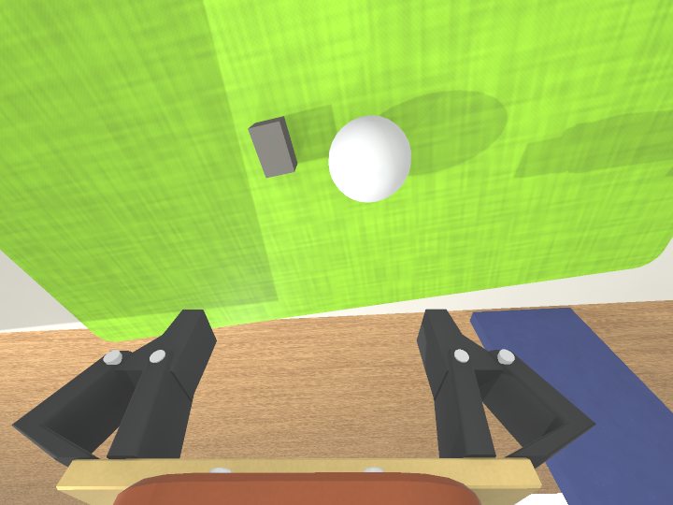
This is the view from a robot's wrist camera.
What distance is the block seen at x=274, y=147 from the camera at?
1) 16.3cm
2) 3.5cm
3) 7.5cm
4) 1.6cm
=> 1)
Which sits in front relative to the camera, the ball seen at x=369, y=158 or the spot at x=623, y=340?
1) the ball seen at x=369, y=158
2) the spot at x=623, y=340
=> 1)
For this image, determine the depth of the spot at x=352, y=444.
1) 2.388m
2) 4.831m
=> 1)
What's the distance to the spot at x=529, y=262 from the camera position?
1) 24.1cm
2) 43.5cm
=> 1)
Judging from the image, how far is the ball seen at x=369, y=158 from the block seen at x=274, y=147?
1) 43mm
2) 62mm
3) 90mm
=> 2)
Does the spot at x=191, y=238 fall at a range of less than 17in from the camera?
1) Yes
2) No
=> 1)
